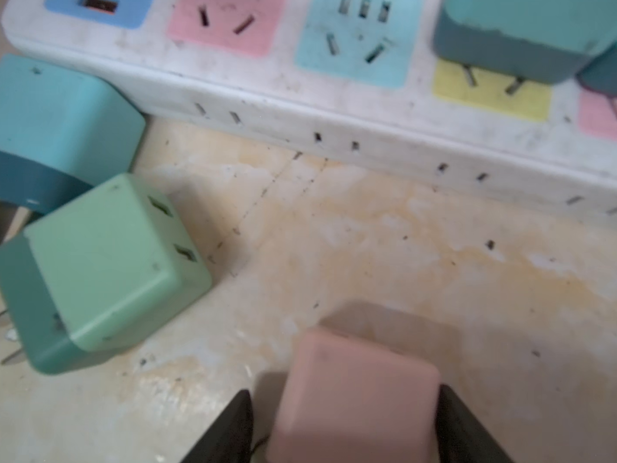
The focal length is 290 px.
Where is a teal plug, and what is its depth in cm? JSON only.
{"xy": [40, 124], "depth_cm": 9.1}
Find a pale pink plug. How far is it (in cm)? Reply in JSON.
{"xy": [357, 407], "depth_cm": 7.4}
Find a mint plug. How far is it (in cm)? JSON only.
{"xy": [106, 268], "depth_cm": 8.2}
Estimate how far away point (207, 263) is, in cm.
10.9
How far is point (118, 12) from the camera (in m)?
0.093
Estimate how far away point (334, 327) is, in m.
0.104
